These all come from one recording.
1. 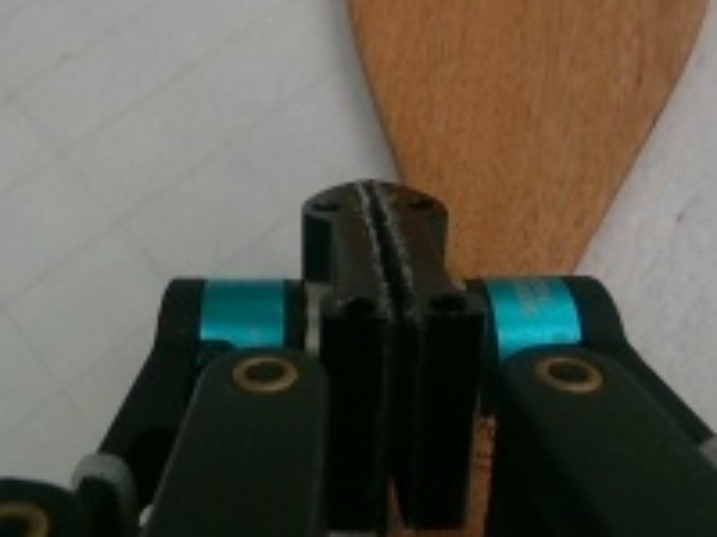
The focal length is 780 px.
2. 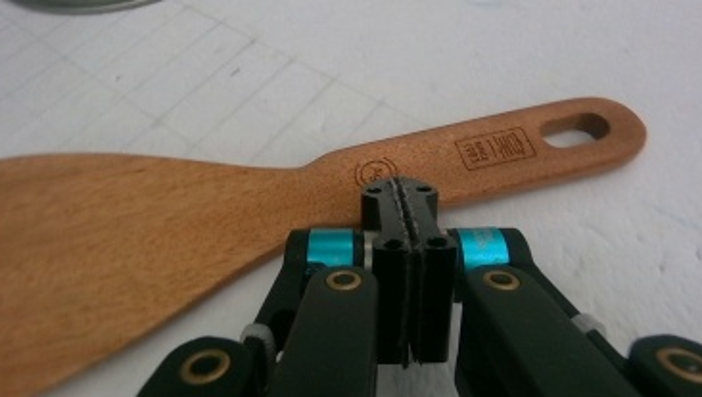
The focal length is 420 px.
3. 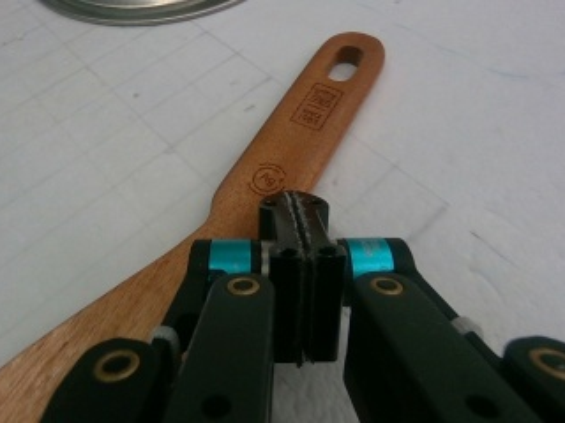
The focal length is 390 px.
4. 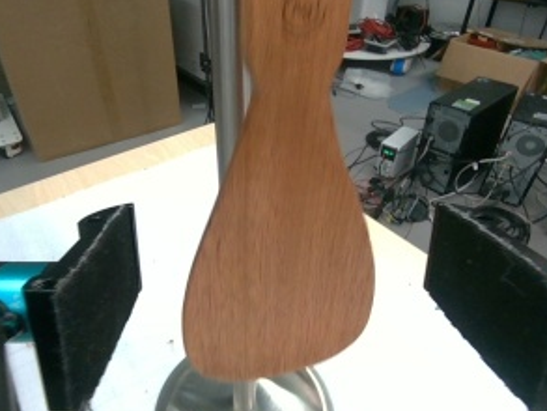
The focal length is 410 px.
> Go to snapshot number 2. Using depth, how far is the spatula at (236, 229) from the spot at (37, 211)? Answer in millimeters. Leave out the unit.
53
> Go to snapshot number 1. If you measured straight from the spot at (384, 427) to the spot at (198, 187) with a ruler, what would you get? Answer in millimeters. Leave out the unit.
73
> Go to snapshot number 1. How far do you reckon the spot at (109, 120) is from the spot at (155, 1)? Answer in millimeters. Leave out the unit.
31
